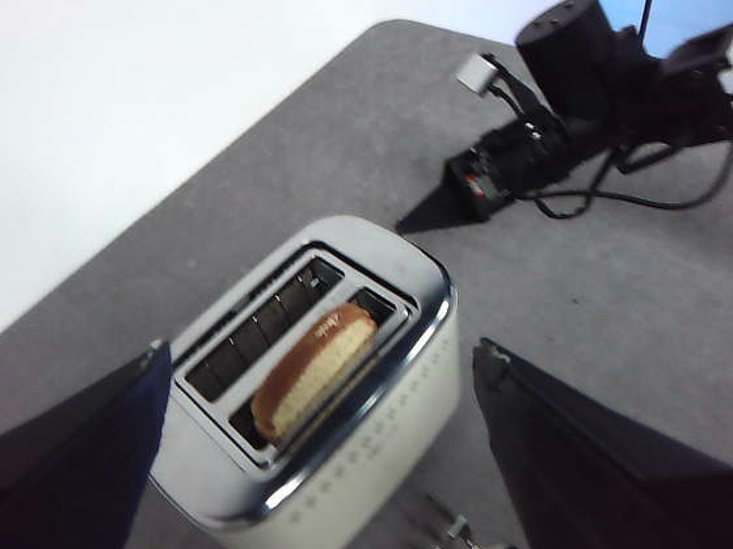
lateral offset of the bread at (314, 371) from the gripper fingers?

Around 0.6 cm left.

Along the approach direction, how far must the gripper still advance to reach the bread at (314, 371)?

Close to 21.0 cm.

